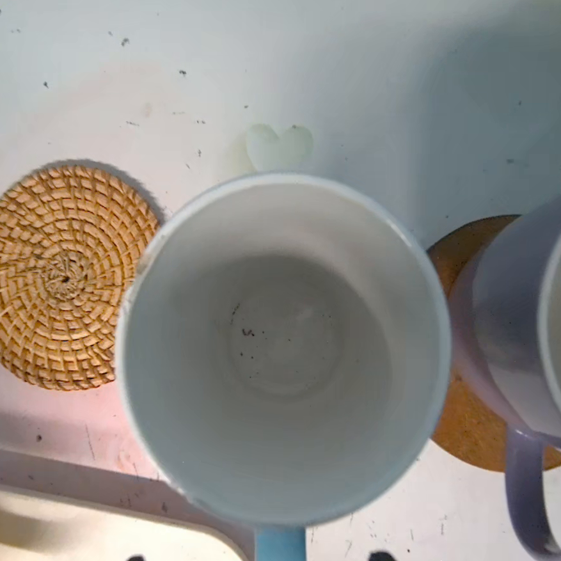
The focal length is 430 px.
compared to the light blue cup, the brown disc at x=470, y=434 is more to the right in this shot.
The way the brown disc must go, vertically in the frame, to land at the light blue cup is up.
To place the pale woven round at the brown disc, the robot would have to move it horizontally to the right in the image.
